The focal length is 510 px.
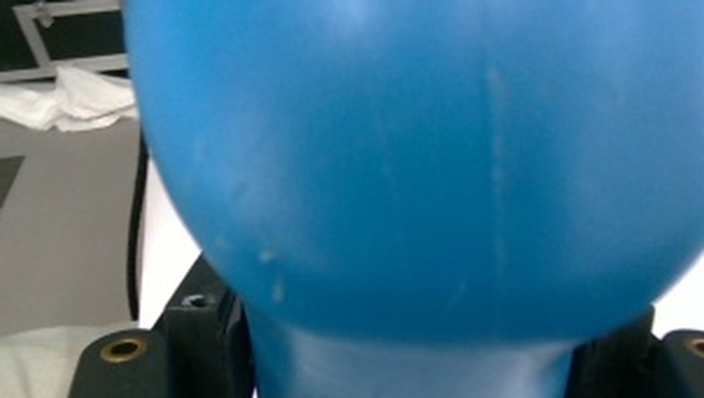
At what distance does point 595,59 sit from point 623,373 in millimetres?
54

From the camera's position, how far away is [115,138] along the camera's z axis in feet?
5.61

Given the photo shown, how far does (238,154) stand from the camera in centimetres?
4.1

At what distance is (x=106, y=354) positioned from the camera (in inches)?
2.62

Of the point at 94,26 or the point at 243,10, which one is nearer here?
the point at 243,10

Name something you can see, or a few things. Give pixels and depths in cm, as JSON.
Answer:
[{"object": "bottle", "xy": [439, 126], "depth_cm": 3.9}]

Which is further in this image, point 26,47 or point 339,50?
point 26,47

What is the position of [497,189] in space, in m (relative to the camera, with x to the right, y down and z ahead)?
(0.011, -0.001, 0.040)

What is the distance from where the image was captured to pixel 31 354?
44.3cm

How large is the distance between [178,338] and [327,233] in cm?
4.1

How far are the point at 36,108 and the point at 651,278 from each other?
2.13m

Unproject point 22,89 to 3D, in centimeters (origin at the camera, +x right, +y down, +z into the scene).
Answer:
(-120.3, -39.9, 182.9)

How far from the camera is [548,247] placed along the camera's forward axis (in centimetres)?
4.2

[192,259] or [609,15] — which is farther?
[192,259]

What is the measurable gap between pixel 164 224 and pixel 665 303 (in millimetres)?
376

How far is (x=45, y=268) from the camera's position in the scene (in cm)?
125.1

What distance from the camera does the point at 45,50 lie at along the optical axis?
5.854 feet

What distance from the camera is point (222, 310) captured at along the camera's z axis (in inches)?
2.85
